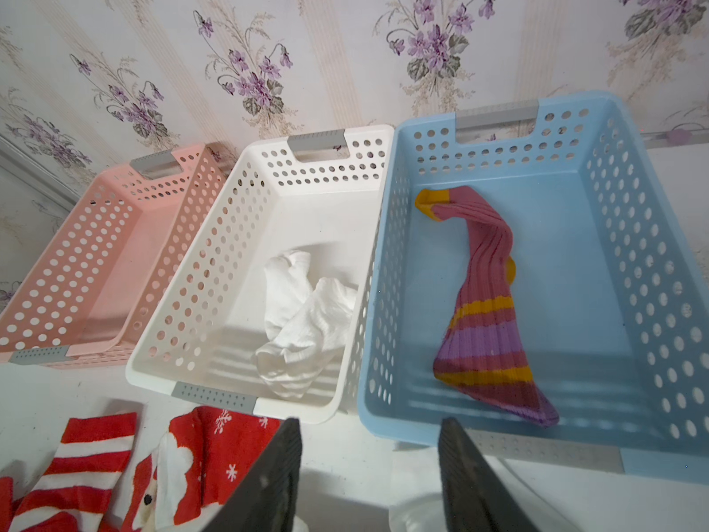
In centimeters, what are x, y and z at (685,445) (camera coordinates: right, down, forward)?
(20.8, 10.5, 18.0)

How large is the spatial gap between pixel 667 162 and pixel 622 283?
0.559ft

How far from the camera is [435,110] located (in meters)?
0.39

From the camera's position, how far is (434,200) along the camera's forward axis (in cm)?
35.3

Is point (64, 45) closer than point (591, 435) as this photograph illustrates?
No

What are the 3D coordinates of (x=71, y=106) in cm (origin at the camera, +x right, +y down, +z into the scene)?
(-44.3, -23.3, 48.1)

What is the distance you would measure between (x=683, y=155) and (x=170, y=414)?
61.4 centimetres

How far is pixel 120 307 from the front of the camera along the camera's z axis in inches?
17.45

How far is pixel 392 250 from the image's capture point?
0.28m

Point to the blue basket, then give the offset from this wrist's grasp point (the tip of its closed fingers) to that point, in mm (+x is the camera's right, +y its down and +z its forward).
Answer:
(673, 294), offset (210, -32, 97)

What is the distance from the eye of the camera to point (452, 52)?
0.34 m

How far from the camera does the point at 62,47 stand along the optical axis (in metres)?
0.41

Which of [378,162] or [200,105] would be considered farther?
[200,105]

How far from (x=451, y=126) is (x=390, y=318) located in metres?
0.21

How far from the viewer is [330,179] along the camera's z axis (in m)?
0.42

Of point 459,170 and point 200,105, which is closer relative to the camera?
point 459,170

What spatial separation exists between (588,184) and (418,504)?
1.095ft

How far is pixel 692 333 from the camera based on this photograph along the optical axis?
0.18m
